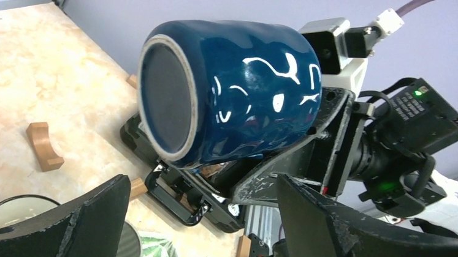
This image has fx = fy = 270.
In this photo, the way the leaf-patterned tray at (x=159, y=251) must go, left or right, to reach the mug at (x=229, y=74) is right.
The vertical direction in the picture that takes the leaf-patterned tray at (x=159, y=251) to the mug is up.
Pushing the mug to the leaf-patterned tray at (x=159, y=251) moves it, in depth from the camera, farther
